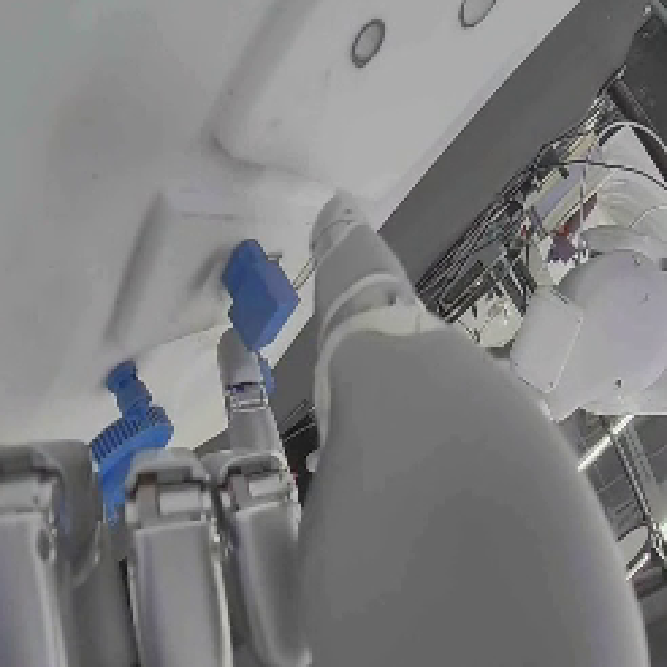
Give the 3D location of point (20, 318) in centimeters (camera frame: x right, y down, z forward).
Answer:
(-8.3, -0.7, 7.7)

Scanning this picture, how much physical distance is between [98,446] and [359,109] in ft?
0.524

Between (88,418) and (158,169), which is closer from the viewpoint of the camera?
(158,169)

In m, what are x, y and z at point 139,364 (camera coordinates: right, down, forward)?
(-0.083, 0.008, 0.143)

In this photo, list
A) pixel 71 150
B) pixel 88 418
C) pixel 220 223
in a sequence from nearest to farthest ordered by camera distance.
pixel 71 150
pixel 220 223
pixel 88 418

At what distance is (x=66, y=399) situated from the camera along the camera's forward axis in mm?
115

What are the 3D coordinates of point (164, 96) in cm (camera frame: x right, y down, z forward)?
(-3.8, -4.4, 7.3)

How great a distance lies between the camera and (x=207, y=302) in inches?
5.41

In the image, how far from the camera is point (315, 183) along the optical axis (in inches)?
5.36

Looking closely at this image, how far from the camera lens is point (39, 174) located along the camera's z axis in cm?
6.0

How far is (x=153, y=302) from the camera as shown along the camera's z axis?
0.111m

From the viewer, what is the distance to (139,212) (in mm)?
91

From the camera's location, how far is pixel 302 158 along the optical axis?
0.116 meters

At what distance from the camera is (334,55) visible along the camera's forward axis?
0.090 metres

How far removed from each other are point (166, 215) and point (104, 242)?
0.059ft

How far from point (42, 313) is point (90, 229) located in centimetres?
2.5

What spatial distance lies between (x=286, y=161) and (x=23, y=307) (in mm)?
82

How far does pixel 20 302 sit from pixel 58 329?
1.9cm

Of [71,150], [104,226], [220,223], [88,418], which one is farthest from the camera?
[88,418]

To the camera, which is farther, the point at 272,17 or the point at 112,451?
the point at 112,451

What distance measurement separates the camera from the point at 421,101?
0.137 m

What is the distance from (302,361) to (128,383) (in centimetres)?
25.8

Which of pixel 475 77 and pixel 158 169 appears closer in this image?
pixel 158 169
